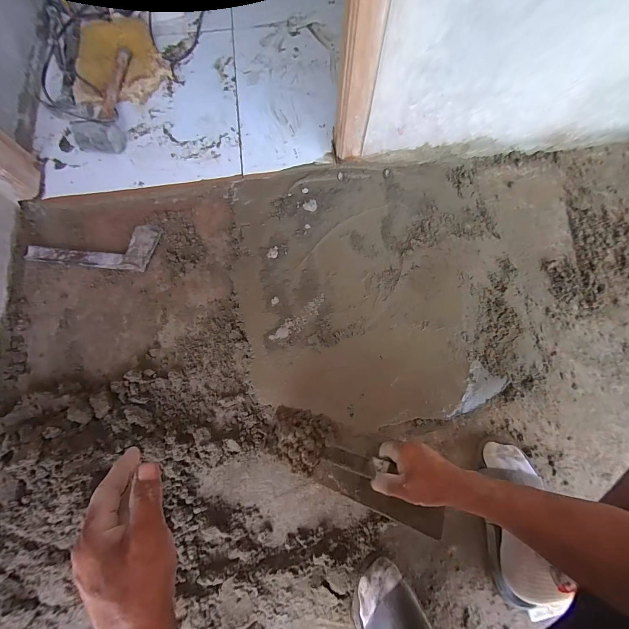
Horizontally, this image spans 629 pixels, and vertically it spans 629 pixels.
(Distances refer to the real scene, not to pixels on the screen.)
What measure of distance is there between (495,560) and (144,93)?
1243 mm

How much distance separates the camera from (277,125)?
73.6cm

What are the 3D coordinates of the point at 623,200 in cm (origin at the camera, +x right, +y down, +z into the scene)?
(75.0, -27.7, 72.5)

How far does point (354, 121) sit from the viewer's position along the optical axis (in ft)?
1.968

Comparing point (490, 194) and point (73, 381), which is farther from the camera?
point (490, 194)

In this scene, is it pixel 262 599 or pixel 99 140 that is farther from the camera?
pixel 99 140

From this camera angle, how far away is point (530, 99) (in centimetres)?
61.3

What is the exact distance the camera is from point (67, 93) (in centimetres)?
73.0

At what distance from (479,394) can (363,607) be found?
0.419 meters

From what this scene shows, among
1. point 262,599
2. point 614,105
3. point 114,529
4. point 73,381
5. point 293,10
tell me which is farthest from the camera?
point 293,10

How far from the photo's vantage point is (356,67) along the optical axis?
1.640 feet

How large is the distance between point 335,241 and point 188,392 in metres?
0.448

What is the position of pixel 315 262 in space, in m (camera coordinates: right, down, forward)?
(0.002, -0.114, 0.657)

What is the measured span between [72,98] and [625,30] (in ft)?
3.755

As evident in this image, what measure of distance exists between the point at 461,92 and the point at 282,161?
38.8 centimetres

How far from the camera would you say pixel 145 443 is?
0.542 m

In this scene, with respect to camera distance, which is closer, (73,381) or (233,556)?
(233,556)

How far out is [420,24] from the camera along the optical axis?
1.487 ft

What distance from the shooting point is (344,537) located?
21.20 inches

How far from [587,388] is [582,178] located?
520mm

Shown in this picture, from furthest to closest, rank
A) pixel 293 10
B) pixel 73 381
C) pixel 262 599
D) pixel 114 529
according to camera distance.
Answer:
pixel 293 10, pixel 73 381, pixel 262 599, pixel 114 529

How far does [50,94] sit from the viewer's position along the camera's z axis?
2.515ft

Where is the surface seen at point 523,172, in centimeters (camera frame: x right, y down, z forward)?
(52.1, -35.4, 74.4)
